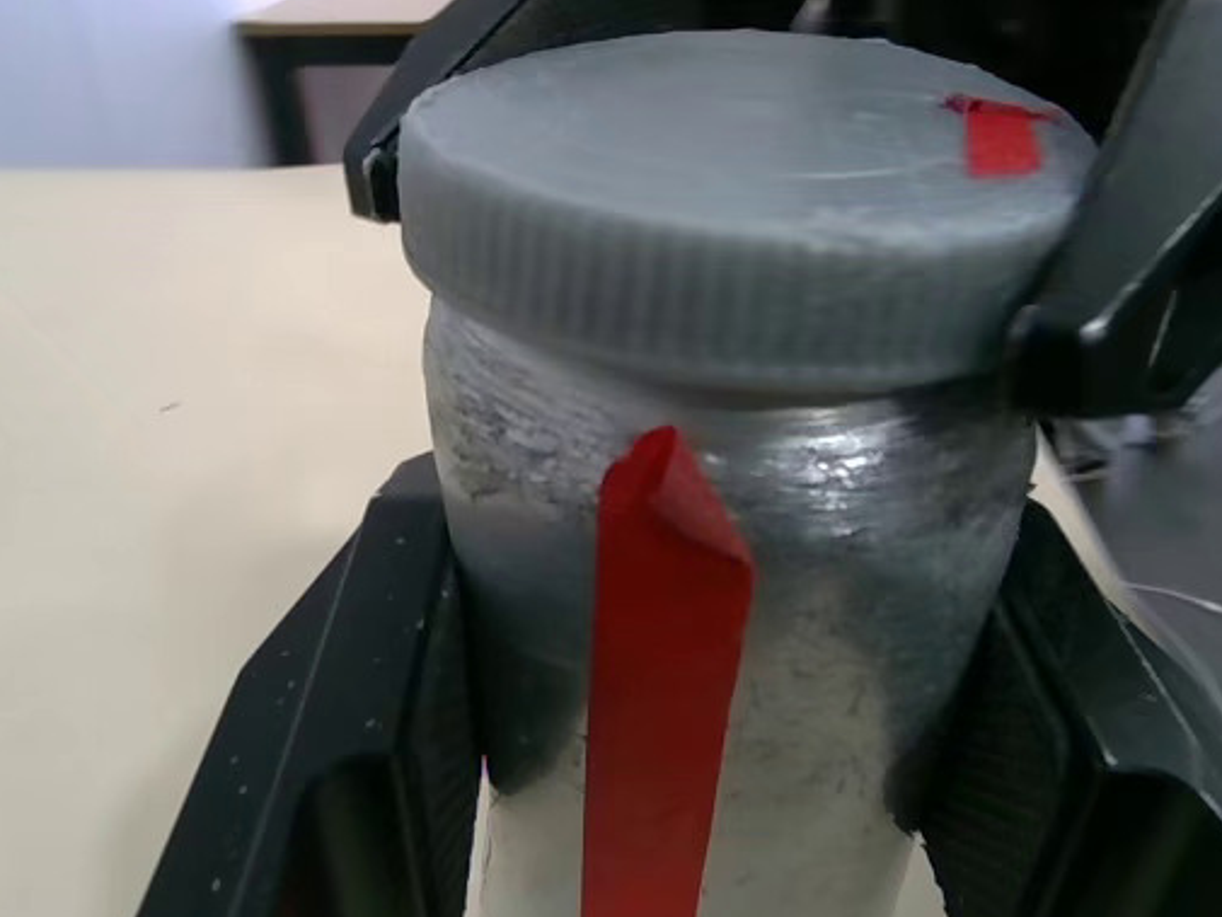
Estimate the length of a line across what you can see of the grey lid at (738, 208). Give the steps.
True size ≈ 4.1 cm
Edge pixels: (399, 182), (1061, 233)
Size in pixels = sqrt((1061 - 399)^2 + (233 - 182)^2) = 664 px
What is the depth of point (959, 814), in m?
0.072
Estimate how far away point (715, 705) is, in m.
0.061
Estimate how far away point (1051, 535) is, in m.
0.073
